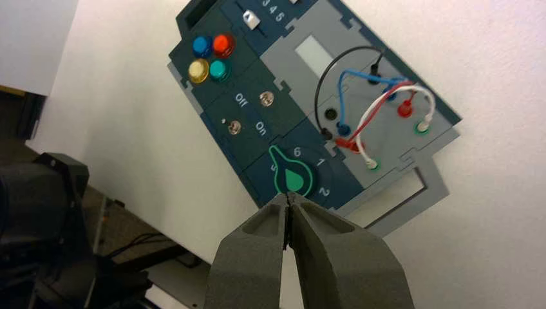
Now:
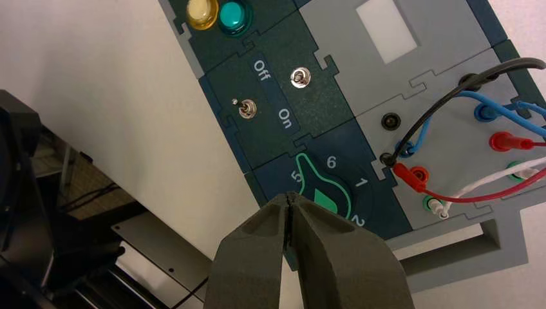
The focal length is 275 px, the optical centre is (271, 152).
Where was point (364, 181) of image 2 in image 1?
[322, 160]
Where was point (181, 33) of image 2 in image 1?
[186, 87]
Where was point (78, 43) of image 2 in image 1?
[114, 116]
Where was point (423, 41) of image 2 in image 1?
[338, 57]
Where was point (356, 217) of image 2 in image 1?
[322, 189]
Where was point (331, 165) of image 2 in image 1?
[297, 154]
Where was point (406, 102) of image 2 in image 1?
[338, 99]
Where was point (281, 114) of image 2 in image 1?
[258, 126]
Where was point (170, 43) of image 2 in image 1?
[181, 102]
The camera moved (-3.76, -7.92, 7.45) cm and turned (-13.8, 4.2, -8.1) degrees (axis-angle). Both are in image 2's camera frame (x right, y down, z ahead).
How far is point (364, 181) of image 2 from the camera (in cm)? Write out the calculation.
Match in image 1: (322, 160)
Lens distortion: small
Without the rotation = (322, 160) rotated by (13.8, -4.2, 8.1) degrees = (305, 99)
Parallax in y = 99 - 181 = -82 px
Pixels from centre = 99 - 152 = -53 px
Depth = (focal length * move down - pixels from centre * move ahead) / parallax = (275 * (-7.92) - (-53) * 7.45) / (-82) = (-2178 - (-394.85)) / (-82) = -1783.15 / (-82) = 21.7 cm
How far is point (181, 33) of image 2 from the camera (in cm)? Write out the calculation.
Match in image 1: (186, 87)
Lens distortion: small
Without the rotation = (186, 87) rotated by (13.8, -4.2, 8.1) degrees = (170, -6)
Parallax in y = -6 - 33 = -39 px
Pixels from centre = -6 - 152 = -158 px
Depth = (focal length * move down - pixels from centre * move ahead) / parallax = (275 * (-7.92) - (-158) * 7.45) / (-39) = (-2178 - (-1177.1)) / (-39) = -1000.9 / (-39) = 25.7 cm
